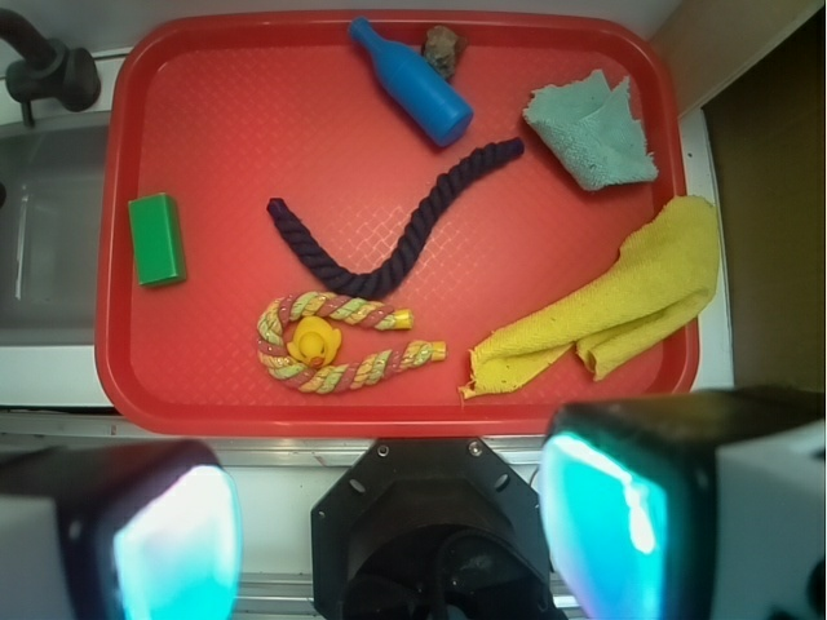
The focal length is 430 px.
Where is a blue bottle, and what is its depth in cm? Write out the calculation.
Pixel: (414, 83)
Endpoints: (390, 94), (425, 61)
Span in the image = sqrt((425 - 390)**2 + (94 - 61)**2) = 48 px
Actual span ~ 3.2 cm
Distance = focal length * actual span / span in the image = 430 * 3.2 / 48 = 28.7 cm
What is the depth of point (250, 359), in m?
0.285
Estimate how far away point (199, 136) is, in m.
0.298
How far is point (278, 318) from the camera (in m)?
0.280
